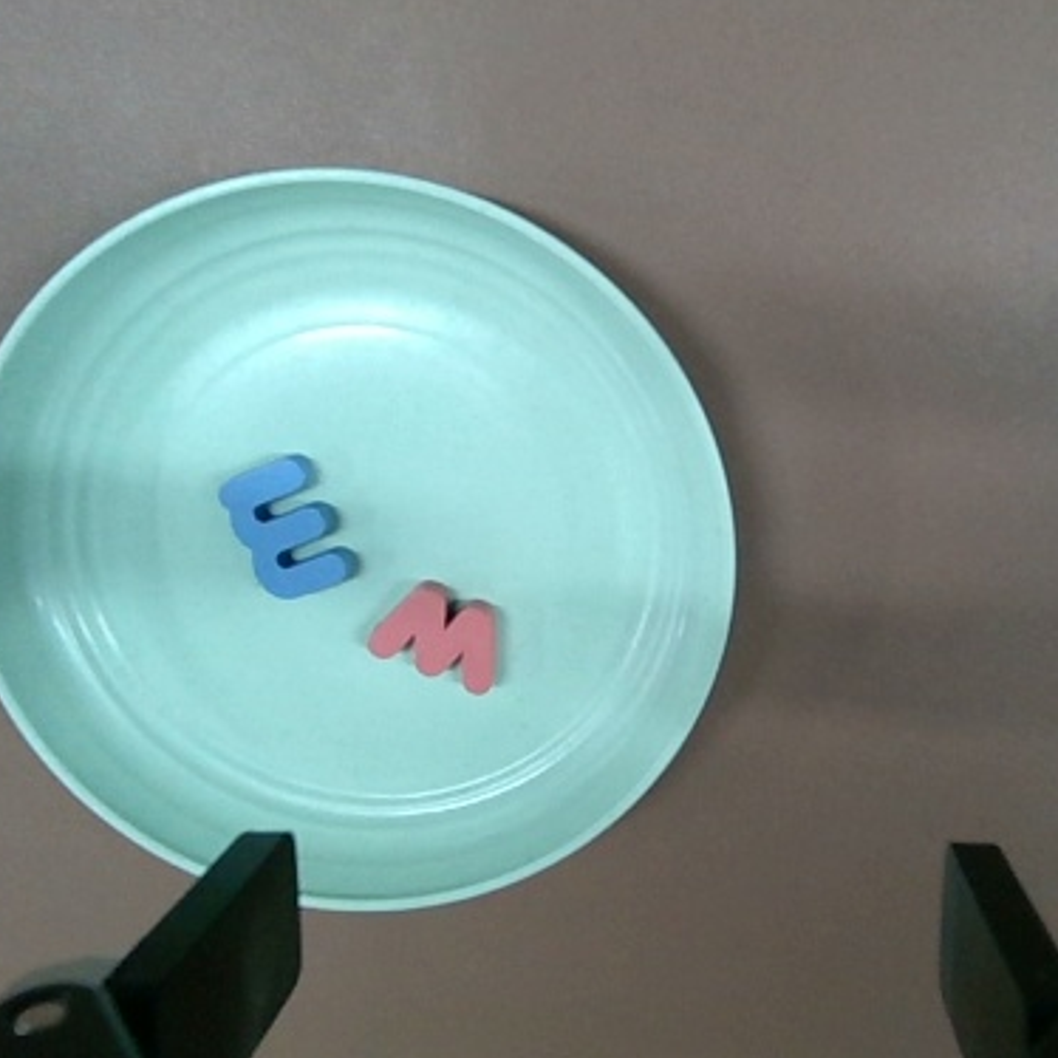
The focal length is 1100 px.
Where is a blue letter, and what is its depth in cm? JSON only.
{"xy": [289, 527], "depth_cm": 29.7}
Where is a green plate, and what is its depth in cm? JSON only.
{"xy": [91, 357], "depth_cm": 28.3}
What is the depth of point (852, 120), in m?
0.293
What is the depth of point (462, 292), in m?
0.290
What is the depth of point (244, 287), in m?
0.286
